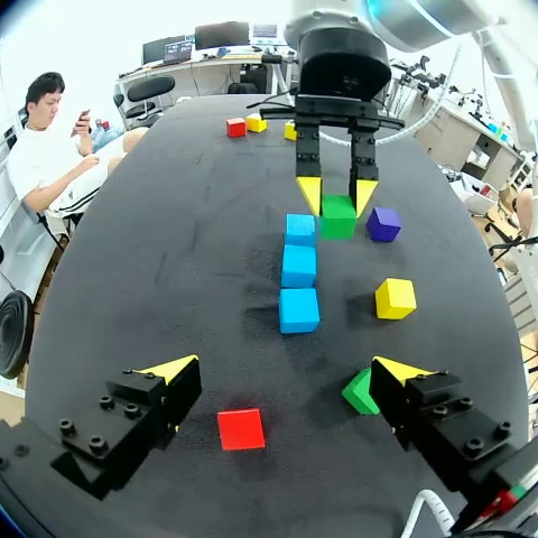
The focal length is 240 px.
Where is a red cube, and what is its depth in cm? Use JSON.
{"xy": [240, 426], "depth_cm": 14.0}
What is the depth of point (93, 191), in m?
0.77
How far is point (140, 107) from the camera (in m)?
1.50
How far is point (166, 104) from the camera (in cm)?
201.0
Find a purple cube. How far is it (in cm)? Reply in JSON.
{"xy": [383, 224], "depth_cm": 25.4}
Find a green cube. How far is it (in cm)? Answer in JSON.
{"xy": [339, 212], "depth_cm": 19.7}
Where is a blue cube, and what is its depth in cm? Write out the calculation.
Position in the image: (297, 305)
Opposite edges: (279, 311), (317, 310)
Size in the image = √((317 − 279)² + (311 − 310)²) = 38 px
Real size ≈ 3.2 cm
Distance from the camera = focal length × real size ÷ size in the image = 240 × 3.2 ÷ 38 = 20.2 cm
